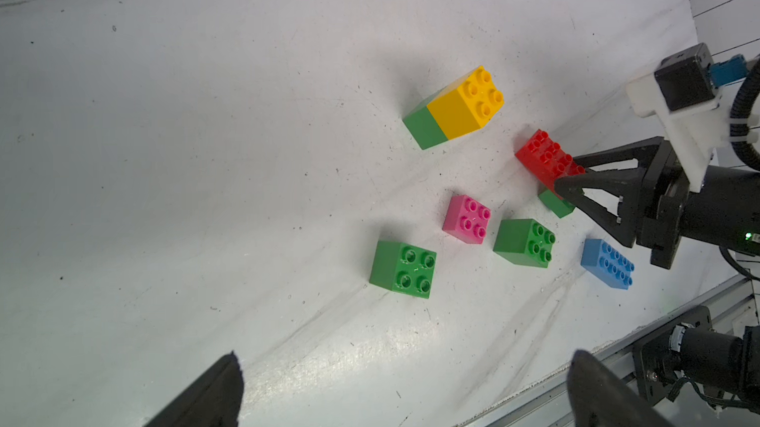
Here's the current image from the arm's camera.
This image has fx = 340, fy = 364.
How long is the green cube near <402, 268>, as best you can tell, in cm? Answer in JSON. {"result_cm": 4.5}
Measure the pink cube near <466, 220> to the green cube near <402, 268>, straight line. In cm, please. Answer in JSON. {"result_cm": 8.1}
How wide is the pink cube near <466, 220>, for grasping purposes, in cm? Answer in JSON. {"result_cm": 3.7}
